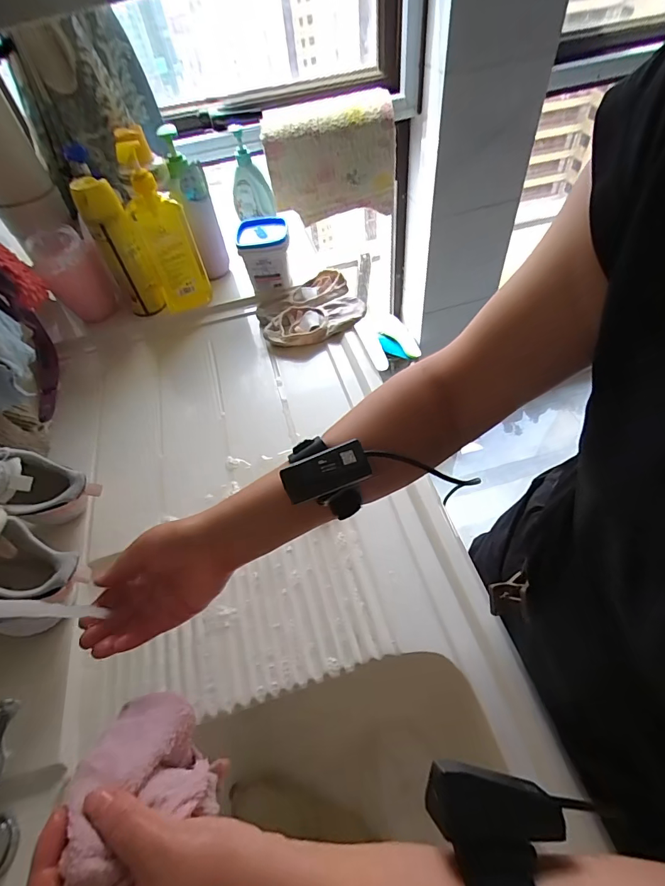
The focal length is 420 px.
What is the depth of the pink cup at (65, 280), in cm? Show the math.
Endpoints: (42, 231), (105, 320)
Physical size ≈ 19.2 cm
Apparent size = √((105 - 42)² + (320 - 231)²) = 109 px
Depth = focal length · physical size / apparent size = 420 · 19.2 / 109 = 74.0 cm
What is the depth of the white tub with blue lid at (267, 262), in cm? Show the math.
Endpoints: (263, 218), (263, 298)
Physical size ≈ 14.8 cm
Apparent size = 298 - 218 = 80 px
Depth = focal length · physical size / apparent size = 420 · 14.8 / 80 = 77.7 cm
